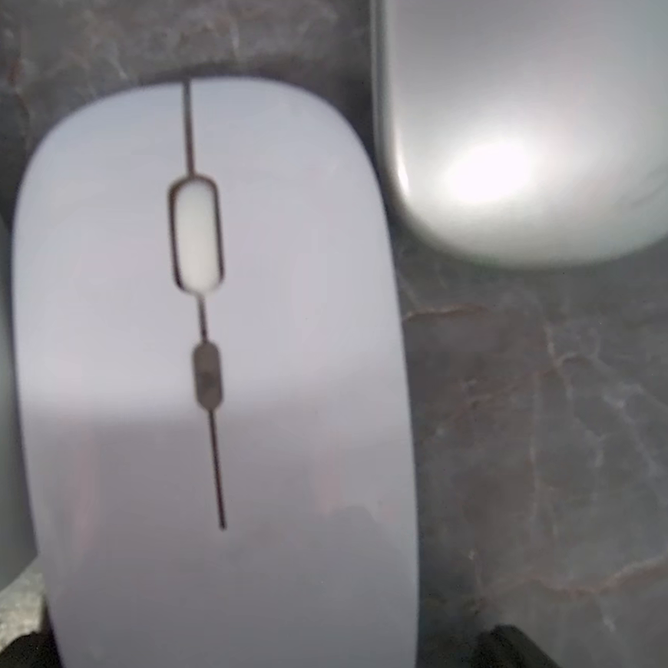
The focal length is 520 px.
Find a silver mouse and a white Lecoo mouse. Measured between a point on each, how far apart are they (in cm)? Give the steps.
Silver mouse: pixel (567, 54), depth ≈ 7.4 cm
White Lecoo mouse: pixel (209, 315), depth ≈ 7.4 cm
Difference in the image plane ≈ 6.3 cm
Depth difference = 7.4 - 7.4 = 0.0 cm
Straight-line distance = √(difference in the image plane² + depth difference²) = √(6.3² + 0.0²) = 6.3 cm
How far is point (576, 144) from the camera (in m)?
0.075
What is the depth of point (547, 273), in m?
0.096
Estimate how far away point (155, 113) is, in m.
0.076
